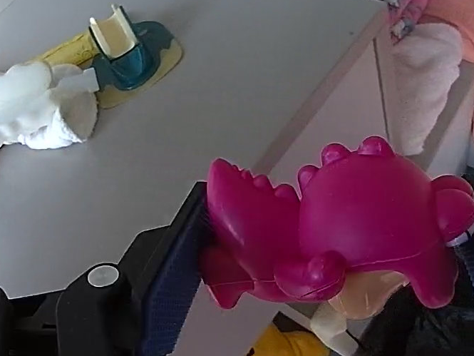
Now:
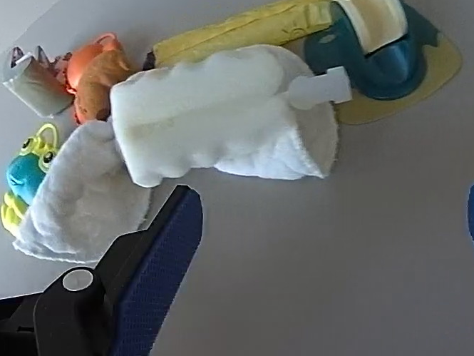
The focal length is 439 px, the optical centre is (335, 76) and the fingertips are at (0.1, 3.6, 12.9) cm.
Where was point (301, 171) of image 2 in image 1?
[69, 139]
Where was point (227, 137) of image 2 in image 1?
[18, 116]
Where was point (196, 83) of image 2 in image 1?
[3, 85]
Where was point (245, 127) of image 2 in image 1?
[28, 110]
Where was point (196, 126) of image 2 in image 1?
[3, 112]
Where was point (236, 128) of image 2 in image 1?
[24, 111]
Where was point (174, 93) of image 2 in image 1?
out of view
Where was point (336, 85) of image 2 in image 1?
[87, 81]
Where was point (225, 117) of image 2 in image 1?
[19, 105]
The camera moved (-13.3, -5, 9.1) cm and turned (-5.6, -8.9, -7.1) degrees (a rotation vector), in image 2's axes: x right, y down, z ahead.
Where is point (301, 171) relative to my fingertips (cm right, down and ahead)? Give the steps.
In image 1: (69, 139)
Lens distortion: too large to triangulate
Estimated depth: about 20.6 cm
Right of the camera = (x - centre x) * depth / focal length = (301 - 335) * 20.6 / 439 = -1.6 cm
Down from the camera = (y - centre y) * depth / focal length = (171 - 76) * 20.6 / 439 = 4.5 cm
Offset = (right, down, depth) - fingertips = (-1.6, 4.5, 20.6) - (0.1, 3.6, 12.9) = (-1.7, 0.9, 7.7) cm
If I closed now, would that point be between the fingertips? no
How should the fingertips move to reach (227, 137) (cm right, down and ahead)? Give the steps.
In image 1: (18, 116)
Lens distortion: too large to triangulate
Estimated depth: about 18.9 cm
Right of the camera: about -4.8 cm
Down from the camera: about 2.7 cm
Offset = (right, down, depth) - fingertips = (-4.8, 2.7, 18.9) - (0.1, 3.6, 12.9) = (-4.9, -0.9, 6.0) cm
If I closed now, would that point be between the fingertips? no
